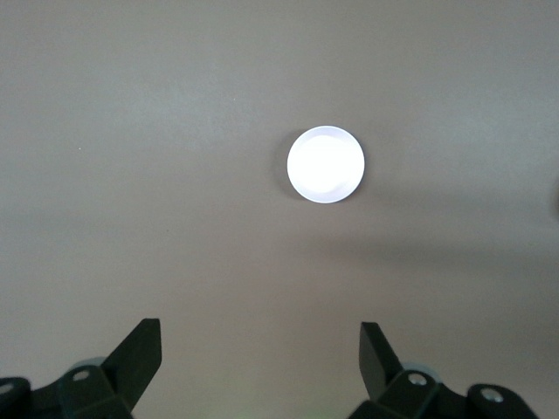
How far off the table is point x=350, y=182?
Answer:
About 2.4 cm
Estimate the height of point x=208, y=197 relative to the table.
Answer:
About 0.0 cm
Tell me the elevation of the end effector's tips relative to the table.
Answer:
About 42.7 cm
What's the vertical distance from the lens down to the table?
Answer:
About 57.7 cm
